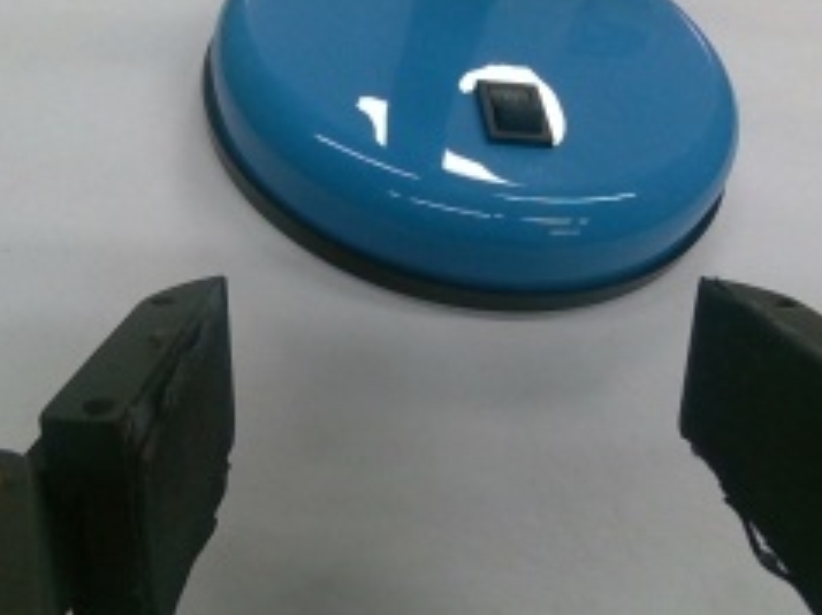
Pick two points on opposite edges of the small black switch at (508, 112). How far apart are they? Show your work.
Real size ≈ 1.6 cm
Edges: (483, 110), (548, 116)
Size in pixels = √((548 - 483)² + (116 - 110)²) = 65 px
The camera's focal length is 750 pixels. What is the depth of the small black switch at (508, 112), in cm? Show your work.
Distance = focal length × real size / size in pixels = 750 × 1.6 / 65 = 18.5 cm
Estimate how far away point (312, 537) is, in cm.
13.1
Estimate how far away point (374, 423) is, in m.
0.147
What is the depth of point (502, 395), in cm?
15.5
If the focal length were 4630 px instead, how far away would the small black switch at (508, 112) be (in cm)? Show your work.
Distance = focal length × real size / size in pixels = 4630 × 1.6 / 65 = 114.0 cm
